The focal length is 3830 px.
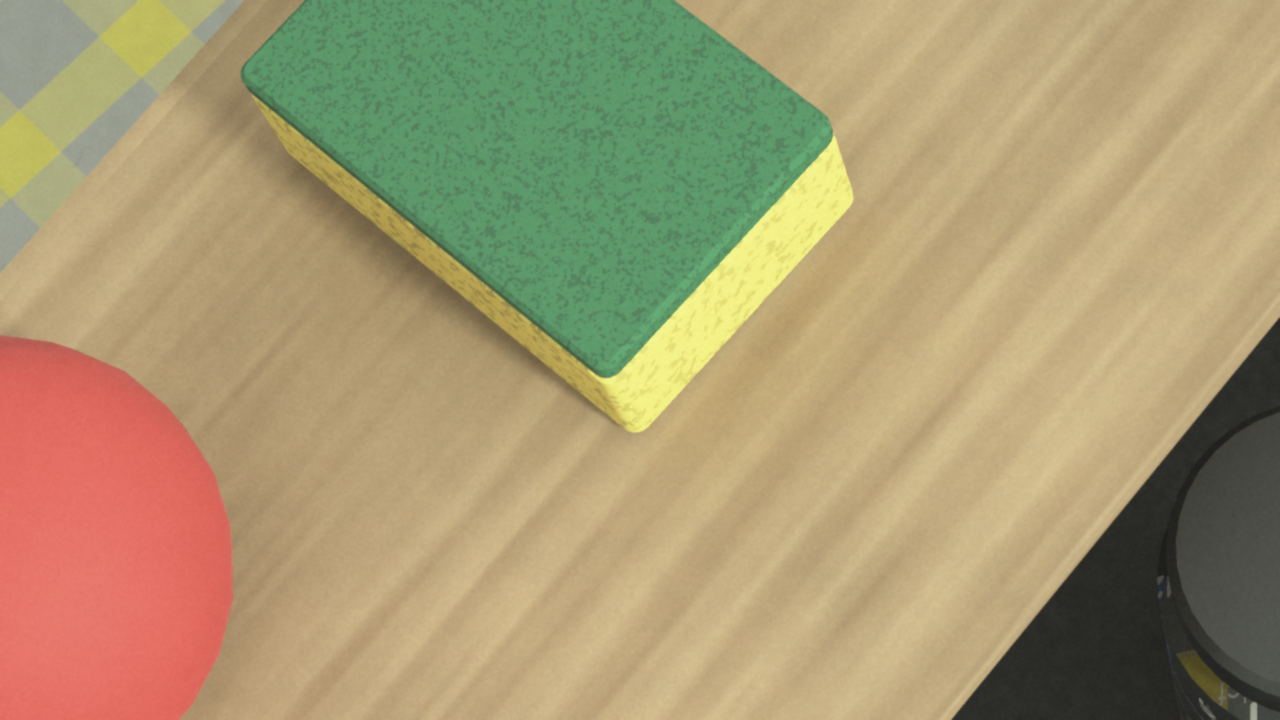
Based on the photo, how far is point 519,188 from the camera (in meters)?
0.690

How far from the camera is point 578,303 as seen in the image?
679mm

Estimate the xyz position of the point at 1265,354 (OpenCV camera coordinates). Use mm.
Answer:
(139, -1, 850)

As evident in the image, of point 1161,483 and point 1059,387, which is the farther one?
point 1161,483

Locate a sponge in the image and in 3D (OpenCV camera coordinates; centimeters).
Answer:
(564,169), at (-1.4, -3.4, 68.9)

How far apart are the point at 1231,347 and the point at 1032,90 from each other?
0.207 ft

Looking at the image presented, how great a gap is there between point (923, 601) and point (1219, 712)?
0.307ft

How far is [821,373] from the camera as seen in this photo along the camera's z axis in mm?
704

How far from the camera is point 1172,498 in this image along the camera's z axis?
33.14 inches

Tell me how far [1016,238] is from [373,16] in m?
0.126

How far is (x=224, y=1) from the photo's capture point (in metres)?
1.132

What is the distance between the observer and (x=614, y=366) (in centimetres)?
67.5

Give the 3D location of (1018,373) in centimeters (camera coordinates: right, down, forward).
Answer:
(6.9, 0.2, 69.7)

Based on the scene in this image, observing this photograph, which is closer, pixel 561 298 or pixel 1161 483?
pixel 561 298

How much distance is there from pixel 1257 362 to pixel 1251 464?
4.50 inches

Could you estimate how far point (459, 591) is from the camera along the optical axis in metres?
0.701

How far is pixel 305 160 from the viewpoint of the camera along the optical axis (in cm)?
73.0

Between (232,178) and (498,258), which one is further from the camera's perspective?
(232,178)
